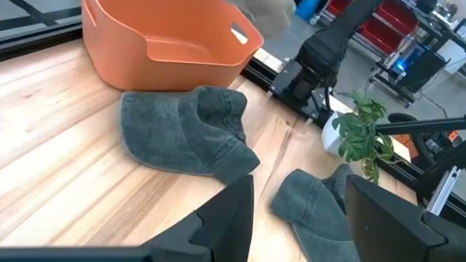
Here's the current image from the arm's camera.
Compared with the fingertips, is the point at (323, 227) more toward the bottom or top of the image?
bottom
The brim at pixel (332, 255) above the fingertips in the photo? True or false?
false
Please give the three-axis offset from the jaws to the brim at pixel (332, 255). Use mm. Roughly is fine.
right 69 millimeters, down 236 millimeters, forward 236 millimeters
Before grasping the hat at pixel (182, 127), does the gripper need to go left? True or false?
true
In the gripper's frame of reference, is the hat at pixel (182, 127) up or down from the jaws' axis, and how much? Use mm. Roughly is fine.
down 71 millimeters
